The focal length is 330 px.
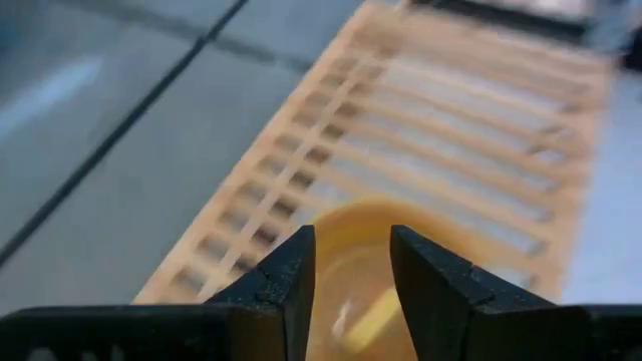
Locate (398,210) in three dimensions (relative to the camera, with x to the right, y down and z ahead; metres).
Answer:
(0.045, 0.016, 0.197)

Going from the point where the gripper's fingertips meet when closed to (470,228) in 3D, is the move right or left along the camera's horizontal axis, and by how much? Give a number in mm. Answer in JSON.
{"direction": "right", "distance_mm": 97}

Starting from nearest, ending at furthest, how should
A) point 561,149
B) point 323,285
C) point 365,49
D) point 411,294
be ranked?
point 411,294
point 323,285
point 561,149
point 365,49

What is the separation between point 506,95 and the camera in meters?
0.296

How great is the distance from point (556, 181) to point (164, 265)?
306mm

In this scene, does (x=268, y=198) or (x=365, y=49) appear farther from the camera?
(x=365, y=49)

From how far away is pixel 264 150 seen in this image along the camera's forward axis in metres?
0.289

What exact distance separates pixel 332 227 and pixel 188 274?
4.77 inches

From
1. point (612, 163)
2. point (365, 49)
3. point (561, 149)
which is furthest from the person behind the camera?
point (612, 163)

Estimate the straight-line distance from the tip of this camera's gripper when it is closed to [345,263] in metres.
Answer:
0.107

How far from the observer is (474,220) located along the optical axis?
0.239m

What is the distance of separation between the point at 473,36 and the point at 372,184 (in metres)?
0.210

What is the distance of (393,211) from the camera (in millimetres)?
197

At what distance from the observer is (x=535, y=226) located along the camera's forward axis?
232 millimetres

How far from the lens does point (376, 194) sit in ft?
0.841

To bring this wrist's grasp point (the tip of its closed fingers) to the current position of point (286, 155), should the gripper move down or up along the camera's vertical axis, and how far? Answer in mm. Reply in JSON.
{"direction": "up", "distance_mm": 43}

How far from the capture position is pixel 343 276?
0.209 m

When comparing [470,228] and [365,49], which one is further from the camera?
[365,49]

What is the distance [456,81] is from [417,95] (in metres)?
0.042

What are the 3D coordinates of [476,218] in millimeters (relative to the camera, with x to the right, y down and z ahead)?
(113, 26, 239)

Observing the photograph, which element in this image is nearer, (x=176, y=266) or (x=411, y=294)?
(x=411, y=294)

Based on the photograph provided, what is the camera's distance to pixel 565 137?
26.6 cm

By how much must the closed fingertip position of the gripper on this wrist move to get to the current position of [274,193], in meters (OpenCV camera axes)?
(-0.051, -0.011, 0.159)

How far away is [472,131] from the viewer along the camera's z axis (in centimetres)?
28.2

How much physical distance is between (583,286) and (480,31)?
312 mm

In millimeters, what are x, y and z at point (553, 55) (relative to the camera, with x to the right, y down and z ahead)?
(223, -124, 313)

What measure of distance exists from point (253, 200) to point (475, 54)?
0.263 m
